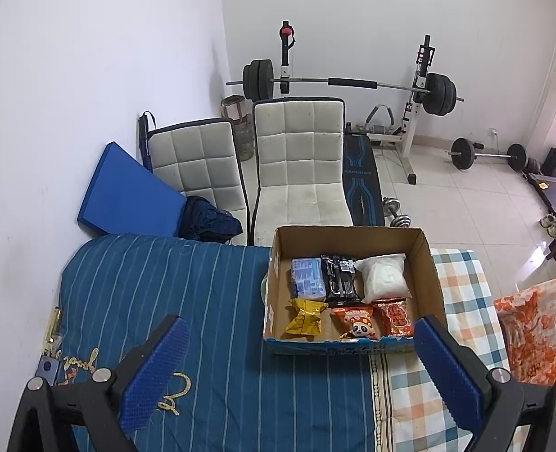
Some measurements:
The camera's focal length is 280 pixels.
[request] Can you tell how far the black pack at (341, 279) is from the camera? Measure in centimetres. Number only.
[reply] 59.4
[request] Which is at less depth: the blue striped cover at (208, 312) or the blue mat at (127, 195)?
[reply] blue striped cover
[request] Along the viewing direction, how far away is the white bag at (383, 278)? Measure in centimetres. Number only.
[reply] 54.3
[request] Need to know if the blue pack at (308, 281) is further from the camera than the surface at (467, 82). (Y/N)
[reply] N
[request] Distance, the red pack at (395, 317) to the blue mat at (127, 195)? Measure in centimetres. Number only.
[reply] 87.1
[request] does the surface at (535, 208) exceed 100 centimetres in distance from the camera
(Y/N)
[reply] Y
